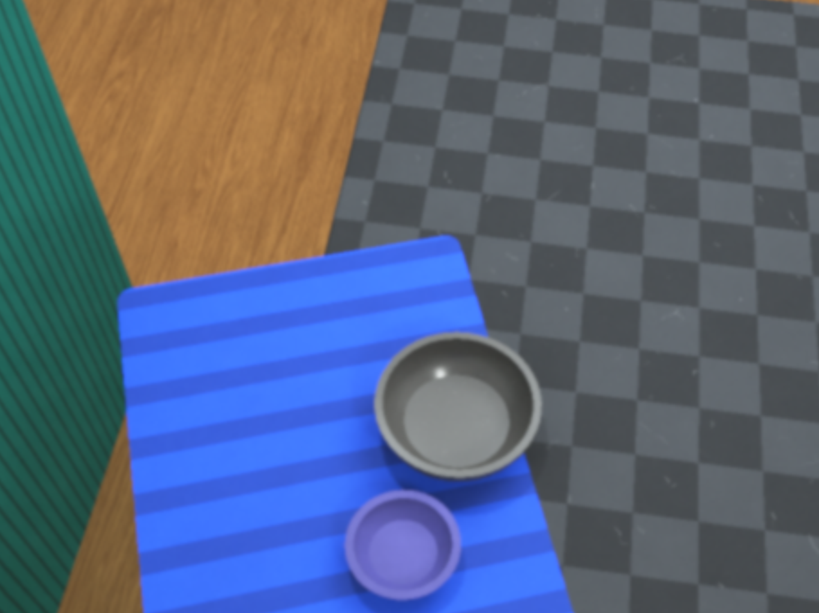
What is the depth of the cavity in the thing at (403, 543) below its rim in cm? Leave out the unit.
1.1
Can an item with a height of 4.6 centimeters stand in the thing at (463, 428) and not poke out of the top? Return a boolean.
false
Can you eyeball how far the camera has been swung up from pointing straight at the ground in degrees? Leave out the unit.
35
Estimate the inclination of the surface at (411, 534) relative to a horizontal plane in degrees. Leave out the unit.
0
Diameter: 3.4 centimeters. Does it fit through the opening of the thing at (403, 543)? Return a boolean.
true
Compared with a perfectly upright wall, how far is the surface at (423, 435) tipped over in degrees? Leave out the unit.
90
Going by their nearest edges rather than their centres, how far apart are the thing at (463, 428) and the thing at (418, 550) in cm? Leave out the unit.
0.9
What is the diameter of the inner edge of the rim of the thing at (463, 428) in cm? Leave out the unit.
8.3
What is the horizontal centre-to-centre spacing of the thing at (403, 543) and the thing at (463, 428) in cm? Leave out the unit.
8.3
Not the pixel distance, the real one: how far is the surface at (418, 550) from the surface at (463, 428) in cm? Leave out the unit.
7.6
